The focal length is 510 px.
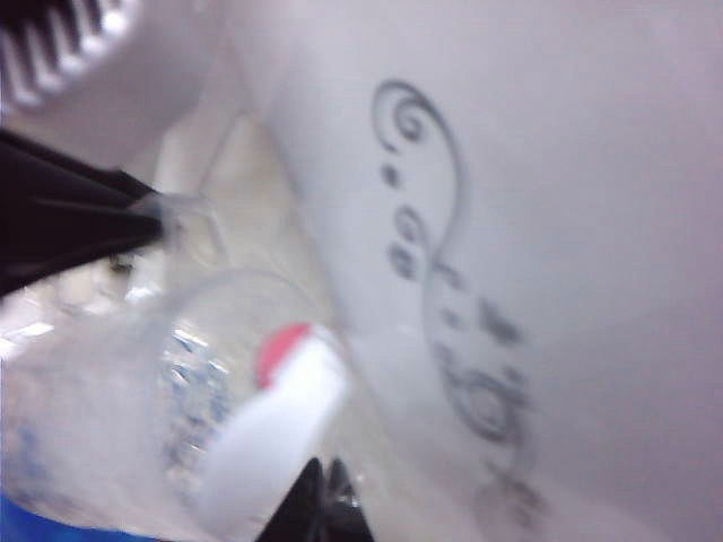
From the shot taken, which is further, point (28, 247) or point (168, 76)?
point (28, 247)

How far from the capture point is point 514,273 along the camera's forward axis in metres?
0.07

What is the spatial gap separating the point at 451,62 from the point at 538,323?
0.04 m

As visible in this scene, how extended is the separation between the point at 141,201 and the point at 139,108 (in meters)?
0.09

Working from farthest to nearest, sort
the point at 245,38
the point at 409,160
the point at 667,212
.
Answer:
the point at 245,38 → the point at 409,160 → the point at 667,212

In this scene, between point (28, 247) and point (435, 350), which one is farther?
point (28, 247)

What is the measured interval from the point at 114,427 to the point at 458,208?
0.11m

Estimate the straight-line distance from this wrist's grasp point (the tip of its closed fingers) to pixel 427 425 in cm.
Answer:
2.2

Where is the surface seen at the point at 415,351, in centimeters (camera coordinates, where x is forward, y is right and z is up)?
(9.3, 0.9, -1.5)

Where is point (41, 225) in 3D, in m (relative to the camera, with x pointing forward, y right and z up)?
(0.117, -0.074, 0.010)

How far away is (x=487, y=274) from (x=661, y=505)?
0.04m

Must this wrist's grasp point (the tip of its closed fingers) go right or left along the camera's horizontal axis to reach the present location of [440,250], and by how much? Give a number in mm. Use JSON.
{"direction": "right", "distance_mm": 20}

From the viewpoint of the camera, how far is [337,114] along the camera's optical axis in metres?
0.09

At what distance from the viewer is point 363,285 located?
0.10 m

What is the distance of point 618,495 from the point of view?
0.07 m

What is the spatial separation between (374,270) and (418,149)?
2.8 cm

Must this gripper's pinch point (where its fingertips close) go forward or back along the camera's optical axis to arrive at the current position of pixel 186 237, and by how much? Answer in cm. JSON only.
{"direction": "forward", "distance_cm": 6.7}

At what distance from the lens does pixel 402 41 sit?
69 mm

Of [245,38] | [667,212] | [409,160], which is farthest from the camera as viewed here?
[245,38]

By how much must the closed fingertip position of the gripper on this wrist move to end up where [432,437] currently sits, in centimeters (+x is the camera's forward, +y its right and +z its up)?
(0.4, 2.1, 0.5)

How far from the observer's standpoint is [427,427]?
9.9 centimetres

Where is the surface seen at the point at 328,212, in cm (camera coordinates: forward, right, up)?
(10.1, -0.8, 1.1)

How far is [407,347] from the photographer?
0.10 m

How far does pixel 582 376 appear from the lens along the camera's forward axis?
65mm

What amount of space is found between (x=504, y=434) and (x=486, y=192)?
0.04m

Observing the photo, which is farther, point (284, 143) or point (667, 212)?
point (284, 143)

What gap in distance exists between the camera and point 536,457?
0.255ft
